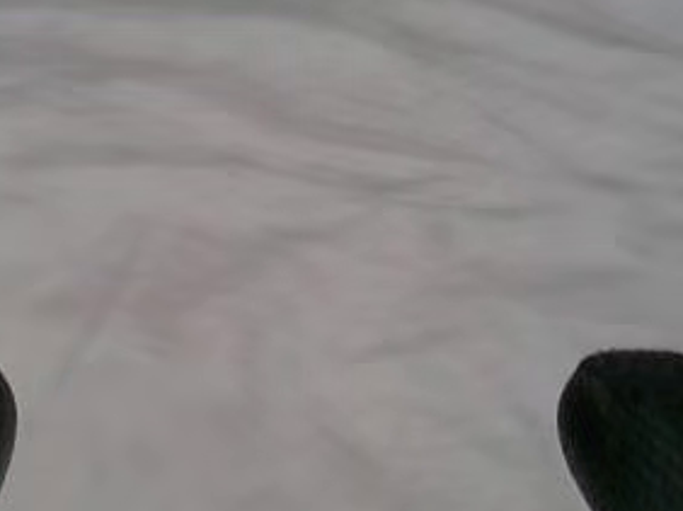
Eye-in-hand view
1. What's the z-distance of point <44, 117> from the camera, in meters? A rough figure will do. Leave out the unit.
0.60
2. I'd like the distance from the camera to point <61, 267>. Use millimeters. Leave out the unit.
492
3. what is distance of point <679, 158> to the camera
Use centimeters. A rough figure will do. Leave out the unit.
56
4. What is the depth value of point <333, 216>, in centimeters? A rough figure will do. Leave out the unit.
52
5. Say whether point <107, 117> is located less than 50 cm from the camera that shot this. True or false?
false
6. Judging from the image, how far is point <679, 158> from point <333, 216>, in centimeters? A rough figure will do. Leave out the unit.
19
